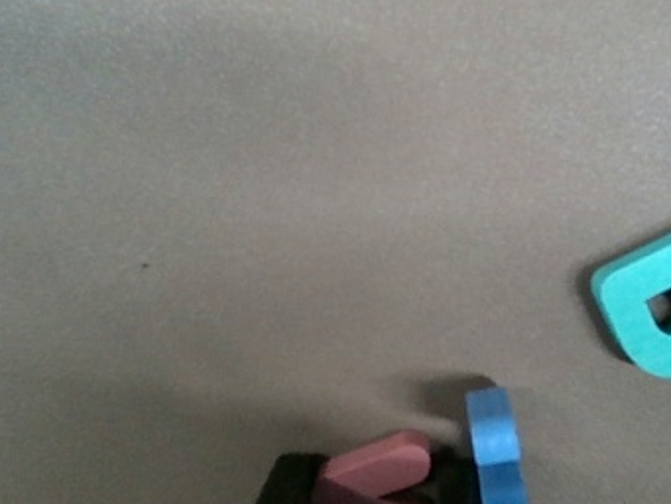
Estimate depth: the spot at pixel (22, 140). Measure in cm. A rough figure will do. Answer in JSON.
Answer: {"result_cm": 15}
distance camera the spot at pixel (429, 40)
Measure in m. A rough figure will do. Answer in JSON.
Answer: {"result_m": 0.14}
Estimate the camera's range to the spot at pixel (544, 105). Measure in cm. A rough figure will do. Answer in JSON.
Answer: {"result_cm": 14}
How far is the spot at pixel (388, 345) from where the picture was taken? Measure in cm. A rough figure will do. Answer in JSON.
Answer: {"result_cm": 15}
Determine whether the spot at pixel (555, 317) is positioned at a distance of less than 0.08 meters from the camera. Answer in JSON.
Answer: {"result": false}
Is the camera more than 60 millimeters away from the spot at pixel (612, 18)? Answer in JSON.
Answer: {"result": true}
